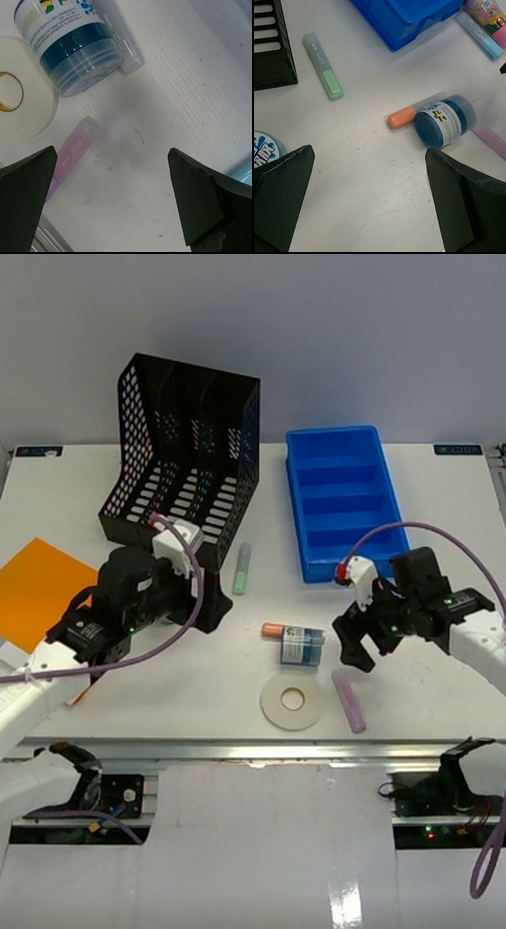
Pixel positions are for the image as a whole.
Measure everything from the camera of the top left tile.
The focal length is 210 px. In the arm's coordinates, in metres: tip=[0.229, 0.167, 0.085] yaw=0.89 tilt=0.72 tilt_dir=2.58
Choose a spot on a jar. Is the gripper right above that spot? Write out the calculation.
Jar: at (70, 47)
Where the gripper would land: (121, 133)
Error right in the picture ≈ -0.030 m
Error up in the picture ≈ 0.074 m
Picture right, in the arm's axes = (cos(yaw), sin(yaw)) = (cos(0.89), sin(0.89)) = (0.629, 0.777)
Picture up, in the arm's axes = (-sin(yaw), cos(yaw)) = (-0.777, 0.629)
Move = error right × picture right + error up × picture up = -0.030 × (0.629, 0.777) + 0.074 × (-0.777, 0.629) = (-0.076, 0.023) m
New position = tip + move = (0.229, 0.167) + (-0.076, 0.023) = (0.153, 0.190) m
Distance to move = √((-0.076)² + 0.023²) = 0.079 m
Lined up (within 0.02 m)? 0.079 ≥ 0.02, so no
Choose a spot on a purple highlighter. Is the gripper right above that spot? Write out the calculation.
Purple highlighter: at (73, 149)
Where the gripper would land: (121, 133)
Error right in the picture ≈ -0.053 m
Error up in the picture ≈ -0.019 m
Picture right, in the arm's axes = (cos(yaw), sin(yaw)) = (cos(0.89), sin(0.89)) = (0.629, 0.777)
Picture up, in the arm's axes = (-sin(yaw), cos(yaw)) = (-0.777, 0.629)
Move = error right × picture right + error up × picture up = -0.053 × (0.629, 0.777) + (-0.019) × (-0.777, 0.629) = (-0.019, -0.053) m
New position = tip + move = (0.229, 0.167) + (-0.019, -0.053) = (0.210, 0.114) m
Distance to move = √((-0.019)² + (-0.053)²) = 0.056 m
Lined up (within 0.02 m)? 0.056 ≥ 0.02, so no
